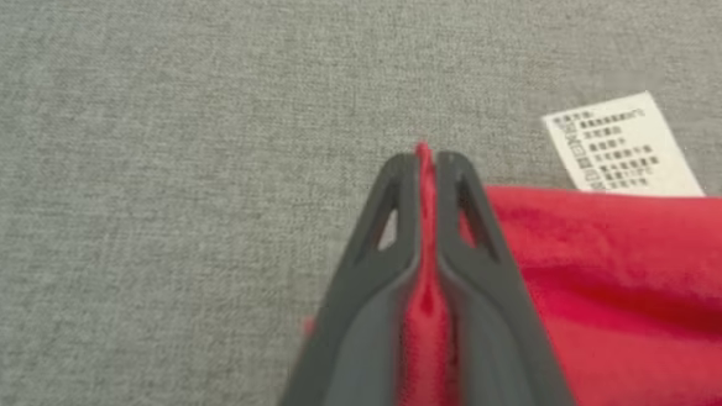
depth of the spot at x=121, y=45 17.5 centimetres.
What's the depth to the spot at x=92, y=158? 15.3 centimetres.
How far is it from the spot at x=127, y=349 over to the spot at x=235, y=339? 2.1 centimetres.
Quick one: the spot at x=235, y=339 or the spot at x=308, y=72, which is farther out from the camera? The spot at x=308, y=72.
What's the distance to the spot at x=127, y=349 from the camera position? 13.0 centimetres.
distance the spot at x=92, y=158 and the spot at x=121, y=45 4.1 centimetres.
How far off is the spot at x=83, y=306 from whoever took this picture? 13.4 centimetres.
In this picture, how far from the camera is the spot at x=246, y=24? 18.2 centimetres.
